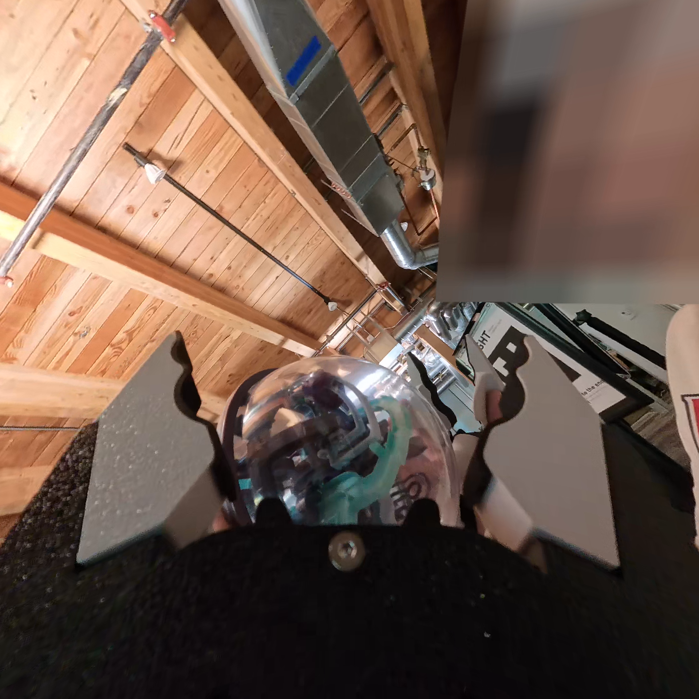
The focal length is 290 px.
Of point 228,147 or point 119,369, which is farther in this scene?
point 119,369

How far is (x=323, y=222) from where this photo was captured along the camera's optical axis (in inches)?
99.80

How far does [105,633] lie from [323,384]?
11.9 cm

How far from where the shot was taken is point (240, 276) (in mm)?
2844

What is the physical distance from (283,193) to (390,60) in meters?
1.285

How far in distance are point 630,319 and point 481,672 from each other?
3879 millimetres

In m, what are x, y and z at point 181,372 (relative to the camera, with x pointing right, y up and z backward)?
(-0.055, -0.008, -0.097)

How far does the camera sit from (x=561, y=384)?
93 millimetres

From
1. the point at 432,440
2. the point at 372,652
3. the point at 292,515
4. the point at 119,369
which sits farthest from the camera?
the point at 119,369

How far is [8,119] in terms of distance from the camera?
57.96 inches

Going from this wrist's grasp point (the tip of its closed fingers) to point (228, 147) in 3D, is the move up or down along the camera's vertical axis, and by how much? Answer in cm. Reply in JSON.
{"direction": "up", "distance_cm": 142.3}

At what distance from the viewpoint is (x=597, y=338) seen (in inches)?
117.06

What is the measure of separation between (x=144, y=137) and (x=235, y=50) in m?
0.763

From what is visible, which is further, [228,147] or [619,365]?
[228,147]

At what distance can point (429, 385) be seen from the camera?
320mm

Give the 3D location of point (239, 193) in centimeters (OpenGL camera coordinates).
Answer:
(-87.7, 124.4, -234.3)

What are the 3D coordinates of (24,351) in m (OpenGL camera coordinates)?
(-2.417, -0.018, -2.184)

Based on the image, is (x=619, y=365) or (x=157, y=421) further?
(x=619, y=365)

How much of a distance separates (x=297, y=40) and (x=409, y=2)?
1.147 meters

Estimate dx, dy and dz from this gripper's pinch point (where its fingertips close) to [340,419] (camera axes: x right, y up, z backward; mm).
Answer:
(-5, -49, 7)

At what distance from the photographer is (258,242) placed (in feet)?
8.934

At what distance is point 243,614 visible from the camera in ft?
0.141

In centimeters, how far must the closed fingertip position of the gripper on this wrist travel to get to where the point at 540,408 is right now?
9.3

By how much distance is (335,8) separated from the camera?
1.935 meters

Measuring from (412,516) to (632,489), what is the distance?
49mm

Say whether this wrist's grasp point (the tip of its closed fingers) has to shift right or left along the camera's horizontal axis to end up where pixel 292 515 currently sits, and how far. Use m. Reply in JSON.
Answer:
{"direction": "left", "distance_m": 0.025}

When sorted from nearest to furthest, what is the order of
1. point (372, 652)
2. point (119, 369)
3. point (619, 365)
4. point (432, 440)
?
point (372, 652) < point (432, 440) < point (619, 365) < point (119, 369)
